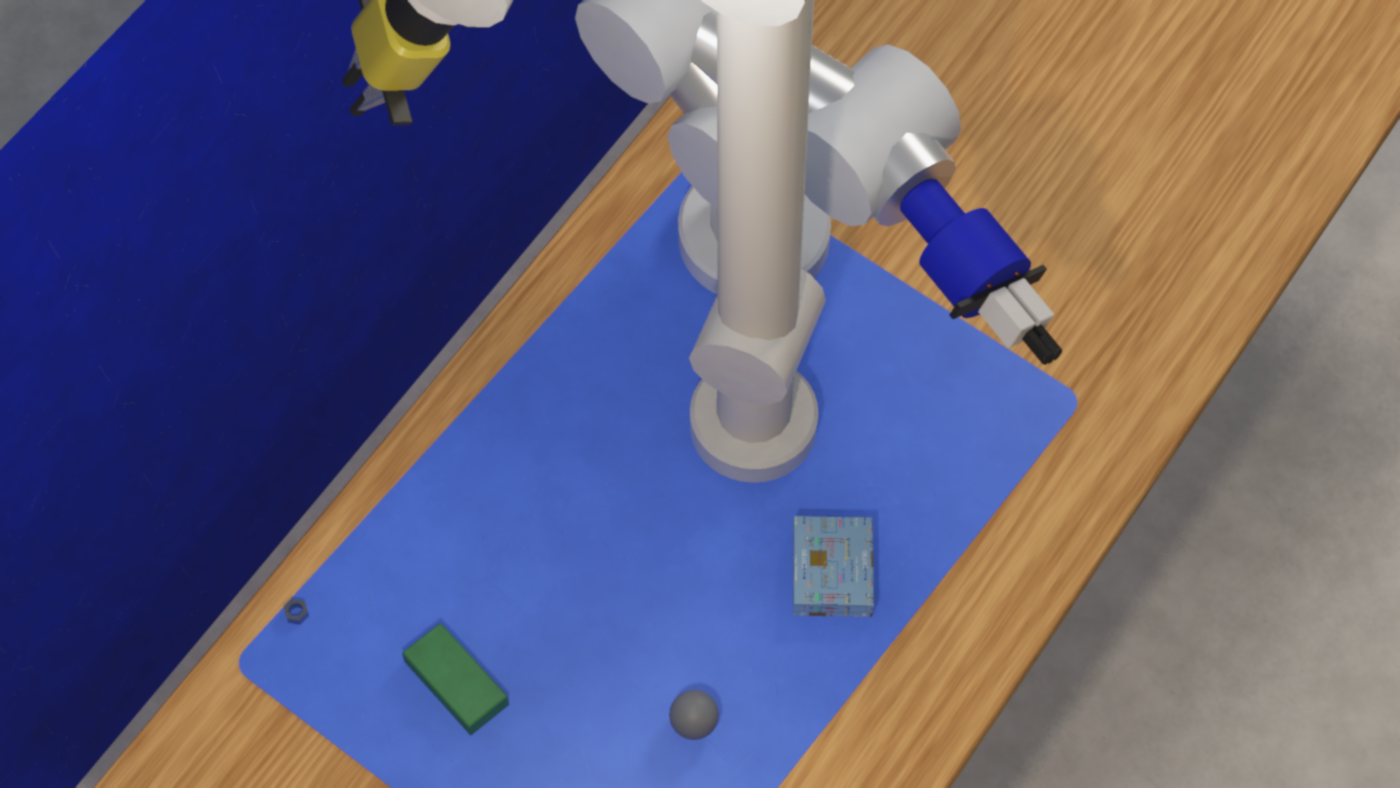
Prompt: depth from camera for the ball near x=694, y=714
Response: Estimated at 2.23 m.

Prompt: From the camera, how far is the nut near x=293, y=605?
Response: The depth is 2.32 m.

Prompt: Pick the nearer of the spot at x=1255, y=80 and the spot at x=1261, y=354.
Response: It's the spot at x=1255, y=80.

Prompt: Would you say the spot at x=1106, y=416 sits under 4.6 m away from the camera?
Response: Yep

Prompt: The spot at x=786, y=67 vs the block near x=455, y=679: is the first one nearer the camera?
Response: Yep

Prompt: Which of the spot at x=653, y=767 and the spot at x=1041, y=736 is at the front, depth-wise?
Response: Looks like the spot at x=653, y=767.

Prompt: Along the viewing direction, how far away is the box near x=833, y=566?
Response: Maybe 2.31 m.

